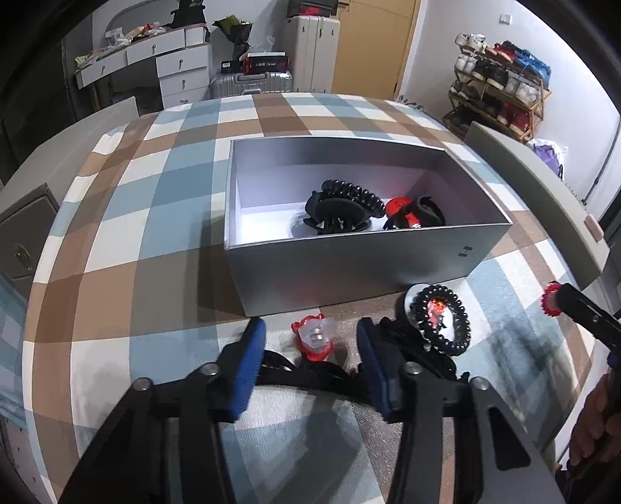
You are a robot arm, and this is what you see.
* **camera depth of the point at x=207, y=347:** 12.3 cm.
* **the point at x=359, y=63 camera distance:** 154.8 cm.
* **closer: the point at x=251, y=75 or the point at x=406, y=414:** The point at x=406, y=414.
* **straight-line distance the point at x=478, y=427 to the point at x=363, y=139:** 18.1 cm.
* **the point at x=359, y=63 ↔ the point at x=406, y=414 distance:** 241.7 cm.
